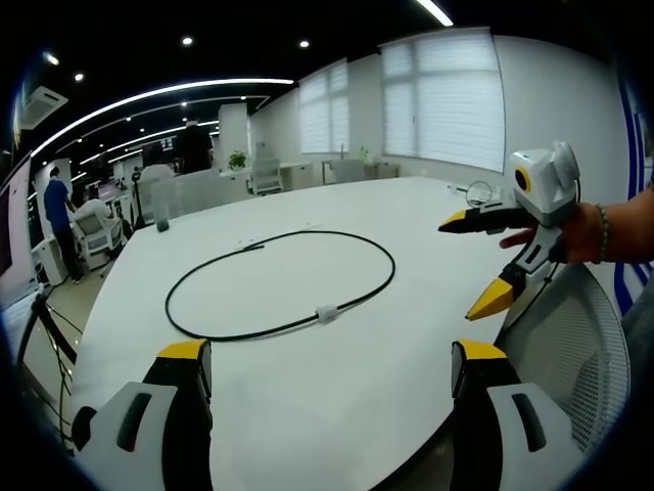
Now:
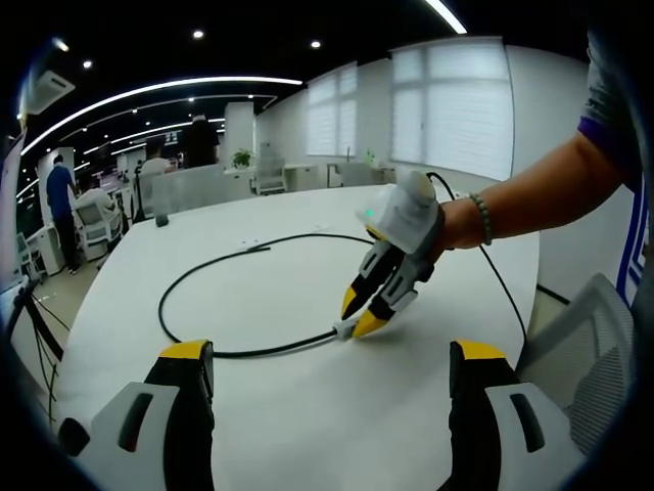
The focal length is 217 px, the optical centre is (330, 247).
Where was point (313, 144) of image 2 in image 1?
[307, 142]
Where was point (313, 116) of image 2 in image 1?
[306, 114]
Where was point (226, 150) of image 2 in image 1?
[221, 153]
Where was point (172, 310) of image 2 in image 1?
[178, 307]
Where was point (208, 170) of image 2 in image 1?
[205, 173]
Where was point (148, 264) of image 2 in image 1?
[153, 267]
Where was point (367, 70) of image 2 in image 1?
[357, 66]
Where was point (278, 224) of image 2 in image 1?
[273, 223]
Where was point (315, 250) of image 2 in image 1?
[306, 245]
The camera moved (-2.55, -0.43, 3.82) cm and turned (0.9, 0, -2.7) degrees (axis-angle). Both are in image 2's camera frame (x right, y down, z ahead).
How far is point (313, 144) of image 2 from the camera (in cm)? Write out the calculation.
Same point in image 1: (307, 142)
Lens distortion: too large to triangulate
Depth ≈ 434.0 cm
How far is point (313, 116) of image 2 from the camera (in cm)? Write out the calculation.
Same point in image 1: (306, 114)
Lens distortion: too large to triangulate
Depth ≈ 412.2 cm
